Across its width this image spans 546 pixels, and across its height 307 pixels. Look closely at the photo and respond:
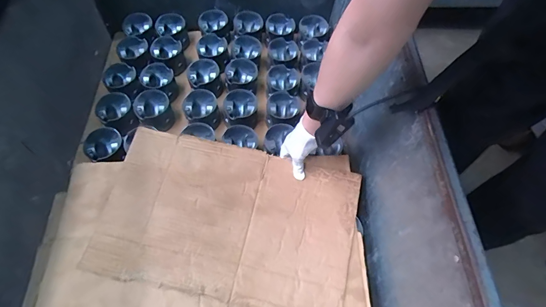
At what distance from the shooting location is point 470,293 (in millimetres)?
380

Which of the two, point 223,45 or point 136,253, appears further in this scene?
point 223,45

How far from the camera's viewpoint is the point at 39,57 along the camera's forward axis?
80.4cm

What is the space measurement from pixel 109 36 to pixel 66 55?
0.575ft

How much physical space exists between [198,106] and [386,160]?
1.576 ft

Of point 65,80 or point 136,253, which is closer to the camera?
point 136,253

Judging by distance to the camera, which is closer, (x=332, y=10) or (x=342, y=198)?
(x=342, y=198)

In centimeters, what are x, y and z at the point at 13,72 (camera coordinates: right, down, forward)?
(-61.5, -19.2, 77.4)

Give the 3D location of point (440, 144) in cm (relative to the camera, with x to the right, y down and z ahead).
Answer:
(22.2, -1.1, 45.2)

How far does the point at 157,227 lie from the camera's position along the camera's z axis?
0.647 meters

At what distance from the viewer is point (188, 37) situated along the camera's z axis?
1007mm

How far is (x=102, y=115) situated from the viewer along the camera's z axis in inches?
32.50

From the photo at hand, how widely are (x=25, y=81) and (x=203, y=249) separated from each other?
654 mm

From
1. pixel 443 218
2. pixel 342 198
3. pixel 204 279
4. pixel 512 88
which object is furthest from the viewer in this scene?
pixel 342 198

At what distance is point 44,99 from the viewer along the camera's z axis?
36.90 inches

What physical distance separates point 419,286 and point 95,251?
56.8cm

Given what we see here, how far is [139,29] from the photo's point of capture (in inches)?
38.47

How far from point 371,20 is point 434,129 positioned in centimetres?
18.6

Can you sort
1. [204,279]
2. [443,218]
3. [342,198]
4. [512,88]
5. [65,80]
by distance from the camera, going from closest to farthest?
1. [443,218]
2. [512,88]
3. [204,279]
4. [342,198]
5. [65,80]

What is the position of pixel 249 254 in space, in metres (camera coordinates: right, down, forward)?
(-0.044, 0.192, 0.634)

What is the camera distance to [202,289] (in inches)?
23.75

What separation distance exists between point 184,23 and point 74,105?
443 mm

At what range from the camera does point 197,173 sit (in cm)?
70.0
